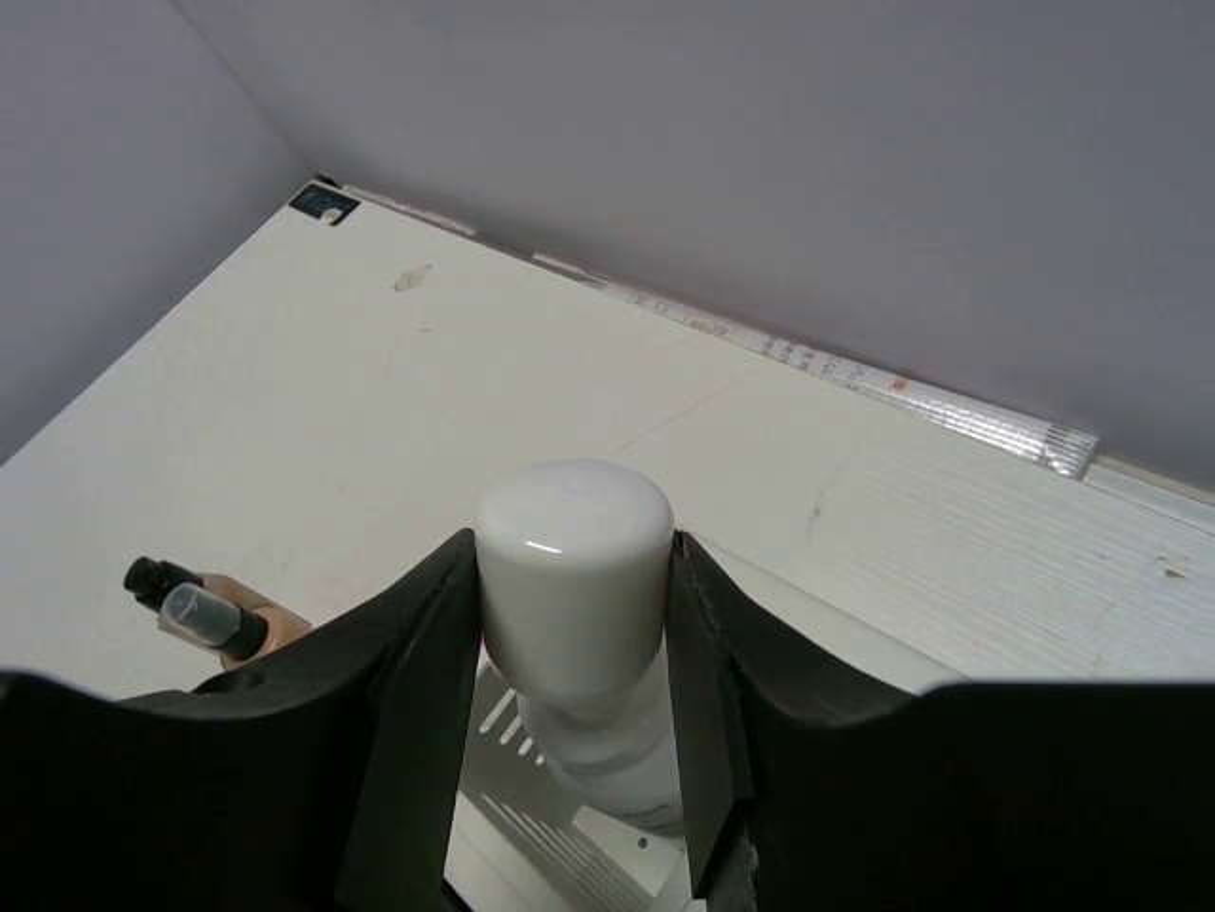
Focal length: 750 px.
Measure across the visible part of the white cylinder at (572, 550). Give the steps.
True span ~ 4.3 cm
Edge pixels: (555, 704), (582, 460)
Span in pixels = sqrt((582 - 555)**2 + (704 - 460)**2) = 245 px
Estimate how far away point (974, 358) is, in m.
0.33
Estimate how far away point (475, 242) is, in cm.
61.6
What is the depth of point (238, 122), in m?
0.73
